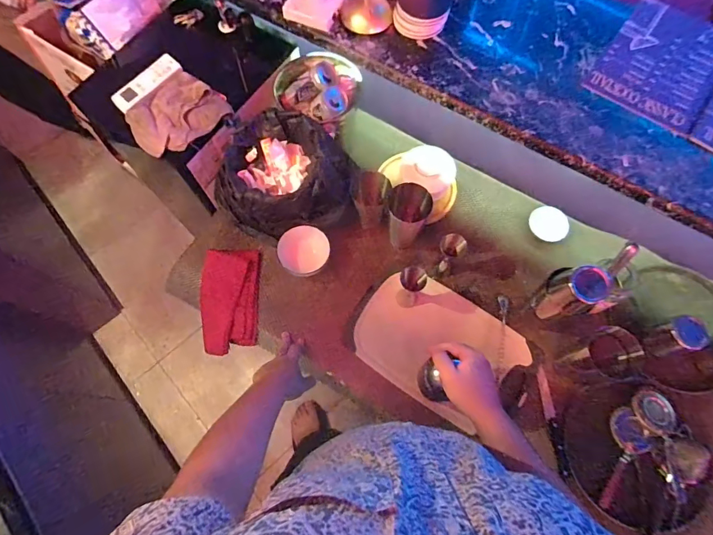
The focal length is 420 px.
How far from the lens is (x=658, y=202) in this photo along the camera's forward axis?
0.731 m

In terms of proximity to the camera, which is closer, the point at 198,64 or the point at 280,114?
the point at 280,114

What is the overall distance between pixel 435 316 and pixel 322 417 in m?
0.926

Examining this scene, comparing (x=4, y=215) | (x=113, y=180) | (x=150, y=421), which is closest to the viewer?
(x=4, y=215)

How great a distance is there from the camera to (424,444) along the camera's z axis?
19.82 inches

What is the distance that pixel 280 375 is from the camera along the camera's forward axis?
72.6 centimetres

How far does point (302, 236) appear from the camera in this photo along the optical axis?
3.111 ft

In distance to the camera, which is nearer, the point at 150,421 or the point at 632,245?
the point at 632,245

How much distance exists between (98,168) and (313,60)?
148.1cm

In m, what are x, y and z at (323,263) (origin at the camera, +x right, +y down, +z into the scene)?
(-0.074, -0.009, 0.948)

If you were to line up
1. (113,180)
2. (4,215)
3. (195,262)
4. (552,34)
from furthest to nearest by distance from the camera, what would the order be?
1. (113,180)
2. (4,215)
3. (195,262)
4. (552,34)

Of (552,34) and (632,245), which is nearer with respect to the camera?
(632,245)

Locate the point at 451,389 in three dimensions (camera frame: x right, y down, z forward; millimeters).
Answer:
(147, 189, 645)

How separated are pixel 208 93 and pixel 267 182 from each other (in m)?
0.226

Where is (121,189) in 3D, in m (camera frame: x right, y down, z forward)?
(-1.108, -0.366, 1.968)

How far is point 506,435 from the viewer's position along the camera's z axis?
0.609 meters

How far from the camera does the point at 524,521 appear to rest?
1.060 feet

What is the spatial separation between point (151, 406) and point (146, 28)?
136.5cm

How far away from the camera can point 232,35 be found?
98.9cm

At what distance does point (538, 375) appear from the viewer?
34.78 inches

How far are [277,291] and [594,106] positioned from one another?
741 mm

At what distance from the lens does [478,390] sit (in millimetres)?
634

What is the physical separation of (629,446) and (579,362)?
17.9 cm
